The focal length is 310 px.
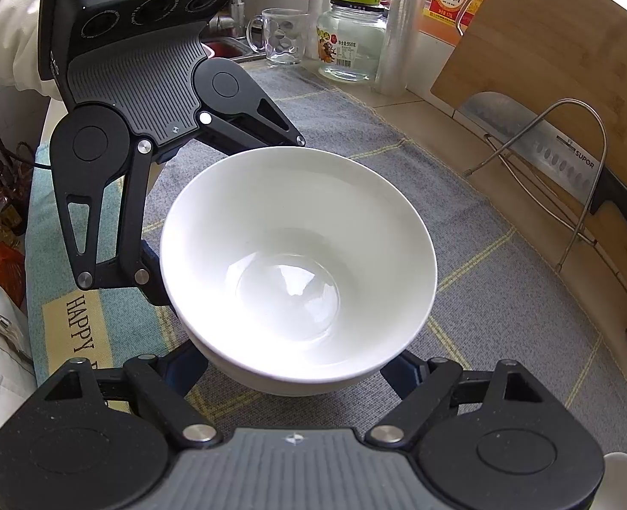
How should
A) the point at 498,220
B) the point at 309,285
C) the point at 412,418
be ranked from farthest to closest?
the point at 498,220 > the point at 309,285 > the point at 412,418

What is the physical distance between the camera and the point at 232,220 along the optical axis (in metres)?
0.13

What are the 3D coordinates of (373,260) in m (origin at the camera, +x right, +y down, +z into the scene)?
(0.027, 0.002, 0.139)

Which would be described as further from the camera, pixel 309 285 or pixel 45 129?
pixel 45 129

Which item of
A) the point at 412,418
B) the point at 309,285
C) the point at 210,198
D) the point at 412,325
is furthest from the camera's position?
the point at 309,285

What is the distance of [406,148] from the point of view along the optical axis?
32.4 centimetres

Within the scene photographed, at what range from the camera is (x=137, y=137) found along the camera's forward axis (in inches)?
5.06

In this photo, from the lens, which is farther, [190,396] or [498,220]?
[498,220]

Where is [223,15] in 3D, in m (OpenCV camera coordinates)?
(-0.190, -0.542, 0.543)

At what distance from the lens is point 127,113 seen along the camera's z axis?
0.402ft

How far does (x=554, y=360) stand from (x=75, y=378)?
0.962ft

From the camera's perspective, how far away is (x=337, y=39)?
14.93 inches

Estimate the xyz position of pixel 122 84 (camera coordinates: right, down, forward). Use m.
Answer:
(-0.091, -0.085, 0.118)

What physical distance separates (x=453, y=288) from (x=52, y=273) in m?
0.31

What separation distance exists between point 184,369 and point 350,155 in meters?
0.26

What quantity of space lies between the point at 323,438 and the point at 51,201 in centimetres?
32.5

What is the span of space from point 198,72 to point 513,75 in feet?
0.99

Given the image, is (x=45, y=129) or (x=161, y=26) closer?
(x=161, y=26)

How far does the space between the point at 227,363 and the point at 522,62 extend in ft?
1.21

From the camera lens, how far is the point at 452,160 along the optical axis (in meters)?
0.33

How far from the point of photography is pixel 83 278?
110 millimetres

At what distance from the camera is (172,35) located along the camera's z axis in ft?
0.41

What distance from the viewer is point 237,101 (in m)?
0.17
